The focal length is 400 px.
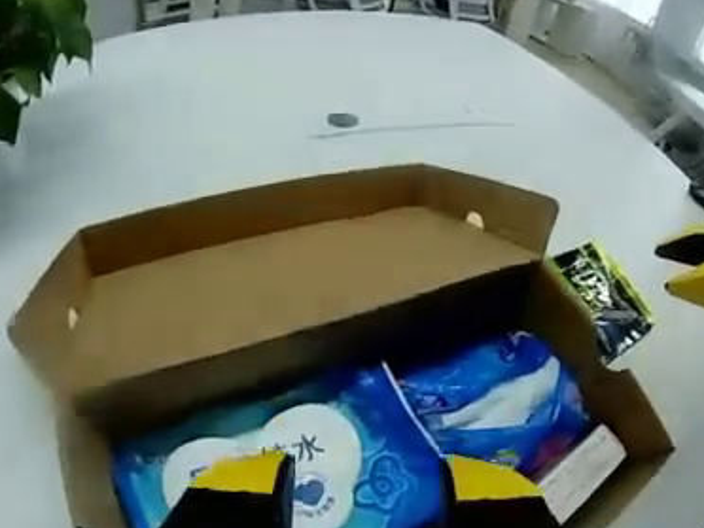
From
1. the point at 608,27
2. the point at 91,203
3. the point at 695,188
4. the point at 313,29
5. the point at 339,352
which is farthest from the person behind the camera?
the point at 608,27

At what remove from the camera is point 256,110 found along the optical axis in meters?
0.483

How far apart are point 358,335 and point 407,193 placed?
187mm

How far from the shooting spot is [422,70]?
2.106ft

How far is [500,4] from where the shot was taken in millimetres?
2770

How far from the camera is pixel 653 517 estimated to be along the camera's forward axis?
197 millimetres

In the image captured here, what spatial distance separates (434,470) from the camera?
18.7 centimetres

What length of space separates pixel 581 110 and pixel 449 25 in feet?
1.561

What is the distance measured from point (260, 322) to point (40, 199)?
354 millimetres

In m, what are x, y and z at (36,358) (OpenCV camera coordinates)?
(-0.148, 0.043, 0.139)

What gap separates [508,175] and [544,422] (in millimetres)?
339

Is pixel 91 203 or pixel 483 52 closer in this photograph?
pixel 91 203

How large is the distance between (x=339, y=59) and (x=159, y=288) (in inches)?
21.74

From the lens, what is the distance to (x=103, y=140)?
16.46 inches

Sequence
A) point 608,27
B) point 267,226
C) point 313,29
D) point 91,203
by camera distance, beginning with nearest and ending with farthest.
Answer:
point 267,226
point 91,203
point 313,29
point 608,27

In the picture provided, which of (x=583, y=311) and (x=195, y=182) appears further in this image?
(x=195, y=182)

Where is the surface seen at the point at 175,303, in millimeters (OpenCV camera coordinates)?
(-105, 23, 219)

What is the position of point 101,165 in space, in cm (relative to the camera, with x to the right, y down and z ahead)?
(-29.1, -11.5, 38.7)

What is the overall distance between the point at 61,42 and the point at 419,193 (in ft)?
1.469

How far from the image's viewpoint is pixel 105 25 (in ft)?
6.694

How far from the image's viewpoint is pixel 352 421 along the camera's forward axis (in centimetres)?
20.7

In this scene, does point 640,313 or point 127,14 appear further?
point 127,14

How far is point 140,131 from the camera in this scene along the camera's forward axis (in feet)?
1.427
